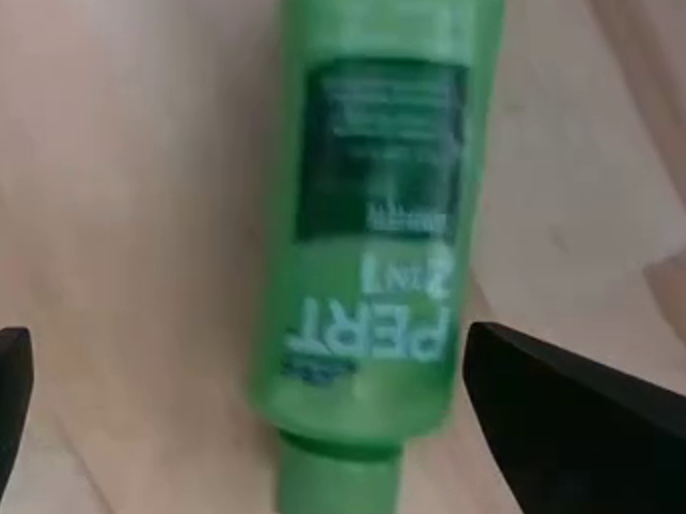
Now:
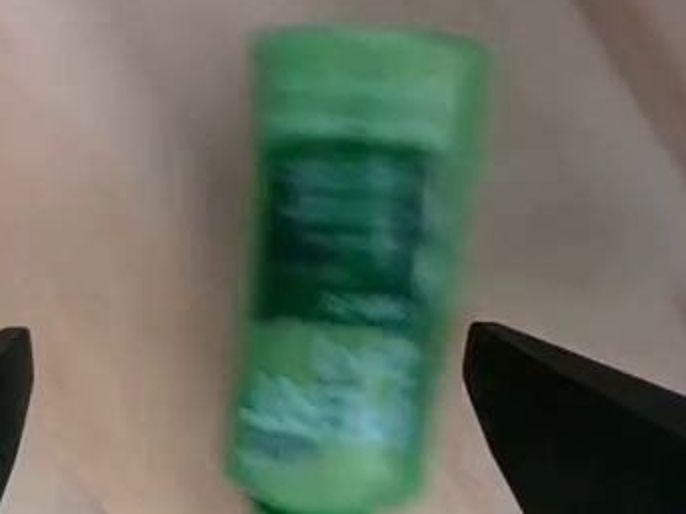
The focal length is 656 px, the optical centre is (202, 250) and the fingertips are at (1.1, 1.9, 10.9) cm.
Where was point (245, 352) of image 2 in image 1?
[279, 277]
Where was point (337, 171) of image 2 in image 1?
[380, 86]
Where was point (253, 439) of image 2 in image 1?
[292, 364]
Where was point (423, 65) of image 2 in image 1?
out of view
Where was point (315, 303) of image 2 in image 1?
[359, 217]
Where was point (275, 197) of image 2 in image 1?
[314, 117]
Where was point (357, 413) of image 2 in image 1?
[403, 332]
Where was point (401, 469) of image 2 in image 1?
[438, 392]
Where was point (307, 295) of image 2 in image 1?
[351, 210]
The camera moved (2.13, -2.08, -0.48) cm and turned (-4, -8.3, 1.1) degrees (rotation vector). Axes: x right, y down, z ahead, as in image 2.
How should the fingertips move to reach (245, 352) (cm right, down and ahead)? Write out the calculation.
Same point in image 1: (279, 277)
Lens distortion: small
Without the rotation = (279, 277) rotated by (4, 8.3, -1.1) degrees = (378, 229)
Disparity in x = 378 - 245 = 133 px
Pixels from centre = 378 - 202 = 176 px
Depth = (focal length * move right - pixels from centre * move ahead) / disparity = (656 * 2.13 - 176 * (-0.48)) / 133 = (1397.28 - (-84.48)) / 133 = 1481.76 / 133 = 11.1 cm
Right of the camera = (x - centre x) * depth / focal length = (245 - 202) * 11.1 / 656 = 0.7 cm
Down from the camera = (y - centre y) * depth / focal length = (352 - 250) * 11.1 / 656 = 1.7 cm
Offset = (right, down, depth) - fingertips = (0.7, 1.7, 11.1) - (1.1, 1.9, 10.9) = (-0.4, -0.2, 0.2) cm
Between the fingers? yes
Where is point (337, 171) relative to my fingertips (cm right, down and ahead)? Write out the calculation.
Same point in image 1: (380, 86)
Lens distortion: small
Without the rotation = (380, 86) rotated by (4, 8.3, -1.1) degrees = (488, 22)
Disparity in x = 488 - 337 = 151 px
Pixels from centre = 488 - 202 = 286 px
Depth = (focal length * move right - pixels from centre * move ahead) / disparity = (656 * 2.13 - 286 * (-0.48)) / 151 = (1397.28 - (-137.28)) / 151 = 1534.56 / 151 = 10.2 cm
Right of the camera = (x - centre x) * depth / focal length = (337 - 202) * 10.2 / 656 = 2.1 cm
Down from the camera = (y - centre y) * depth / focal length = (171 - 250) * 10.2 / 656 = -1.2 cm
Offset = (right, down, depth) - fingertips = (2.1, -1.2, 10.2) - (1.1, 1.9, 10.9) = (1.0, -3.1, -0.7) cm
Between the fingers? no
